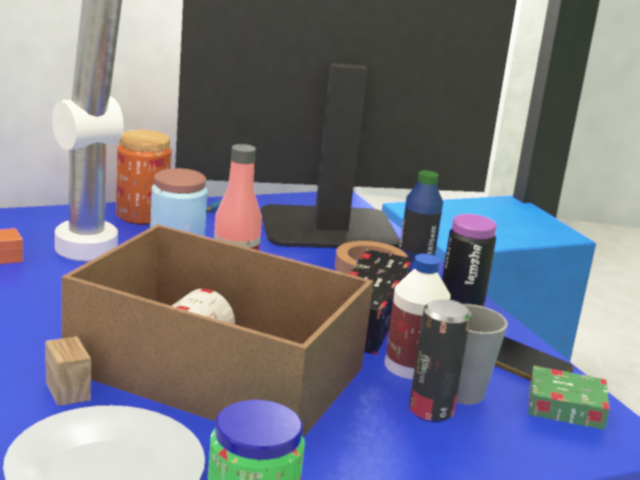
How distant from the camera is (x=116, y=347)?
1.10m

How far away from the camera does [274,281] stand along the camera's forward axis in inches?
48.24

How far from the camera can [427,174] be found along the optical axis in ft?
5.00

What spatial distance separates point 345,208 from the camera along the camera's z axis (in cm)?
160.8

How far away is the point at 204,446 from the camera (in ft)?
3.40

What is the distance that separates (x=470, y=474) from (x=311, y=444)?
17.1 cm

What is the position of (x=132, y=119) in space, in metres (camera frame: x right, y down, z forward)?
(-0.310, -0.200, 1.632)

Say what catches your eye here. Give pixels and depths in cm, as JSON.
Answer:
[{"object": "jar", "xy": [469, 258], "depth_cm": 135.0}]

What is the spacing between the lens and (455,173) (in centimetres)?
164.2

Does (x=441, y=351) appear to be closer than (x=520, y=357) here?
Yes

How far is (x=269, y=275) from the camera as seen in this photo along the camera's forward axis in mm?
1226

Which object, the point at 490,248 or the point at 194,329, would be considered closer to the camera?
the point at 194,329

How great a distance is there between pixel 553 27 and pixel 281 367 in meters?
1.72

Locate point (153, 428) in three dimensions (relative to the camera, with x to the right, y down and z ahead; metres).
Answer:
(-0.174, 0.197, 1.032)

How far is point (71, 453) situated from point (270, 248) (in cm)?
61.5

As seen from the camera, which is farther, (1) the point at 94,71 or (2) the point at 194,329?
(1) the point at 94,71

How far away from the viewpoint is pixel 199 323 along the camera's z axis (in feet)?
3.44

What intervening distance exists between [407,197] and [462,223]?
0.657 feet
